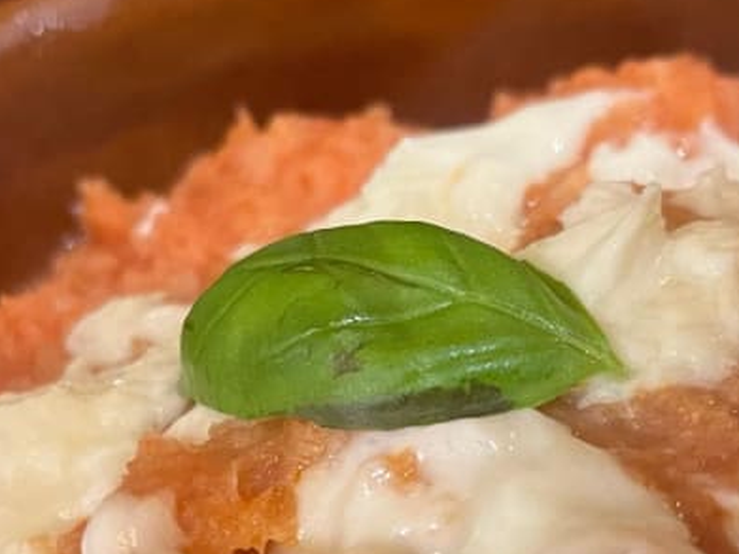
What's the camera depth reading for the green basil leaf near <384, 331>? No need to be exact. About 10 inches
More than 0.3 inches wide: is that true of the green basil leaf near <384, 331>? Yes
